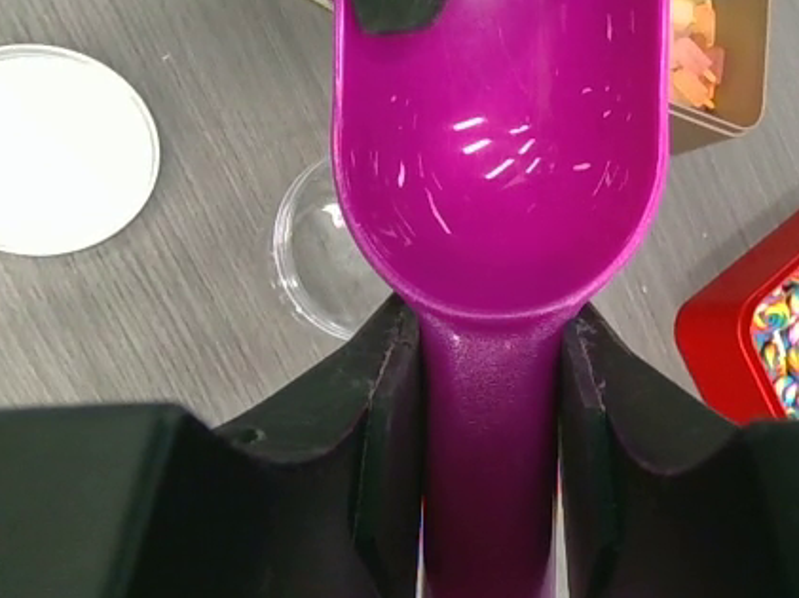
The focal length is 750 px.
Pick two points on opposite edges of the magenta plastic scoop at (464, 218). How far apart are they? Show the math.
Physical size ≈ 4.9 cm
Endpoints: (346, 217), (648, 221)
Size in pixels = sqrt((648 - 346)^2 + (221 - 217)^2) = 302 px
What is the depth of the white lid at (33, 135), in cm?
30.5
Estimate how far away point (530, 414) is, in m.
0.123
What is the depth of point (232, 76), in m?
0.344
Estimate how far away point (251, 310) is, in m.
0.334
